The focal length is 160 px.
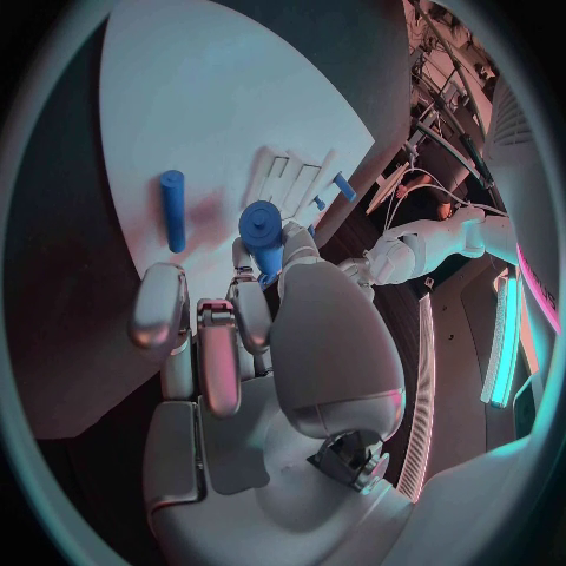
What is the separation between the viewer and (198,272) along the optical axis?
0.560 feet

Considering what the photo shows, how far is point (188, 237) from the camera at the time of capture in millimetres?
121

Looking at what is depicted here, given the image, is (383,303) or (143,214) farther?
(383,303)

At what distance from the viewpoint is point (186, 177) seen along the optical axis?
83 mm

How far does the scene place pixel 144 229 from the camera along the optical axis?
0.08m

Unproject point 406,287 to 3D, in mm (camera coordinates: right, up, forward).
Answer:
(2102, -63, 2116)

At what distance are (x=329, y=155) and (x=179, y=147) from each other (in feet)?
0.59

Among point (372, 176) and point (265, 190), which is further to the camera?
point (372, 176)

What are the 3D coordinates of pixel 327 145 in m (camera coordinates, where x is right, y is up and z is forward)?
(0.059, 0.133, 0.161)

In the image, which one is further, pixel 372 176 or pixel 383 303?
pixel 383 303

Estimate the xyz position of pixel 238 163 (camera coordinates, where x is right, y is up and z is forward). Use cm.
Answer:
(-3.0, 7.2, 10.5)

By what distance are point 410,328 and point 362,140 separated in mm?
2394

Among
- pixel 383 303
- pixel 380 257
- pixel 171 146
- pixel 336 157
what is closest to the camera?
pixel 171 146

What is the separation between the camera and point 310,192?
0.22 metres

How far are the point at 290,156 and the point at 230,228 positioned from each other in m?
0.08

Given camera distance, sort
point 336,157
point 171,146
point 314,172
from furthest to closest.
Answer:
point 336,157
point 314,172
point 171,146

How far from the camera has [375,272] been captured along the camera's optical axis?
0.31 meters

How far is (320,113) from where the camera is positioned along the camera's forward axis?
0.11 metres

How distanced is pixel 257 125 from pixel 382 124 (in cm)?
28.5

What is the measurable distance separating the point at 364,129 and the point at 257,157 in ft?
0.66

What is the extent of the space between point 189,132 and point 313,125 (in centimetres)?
11.4

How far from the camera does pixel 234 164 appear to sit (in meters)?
0.10

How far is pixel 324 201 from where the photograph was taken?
0.939 feet
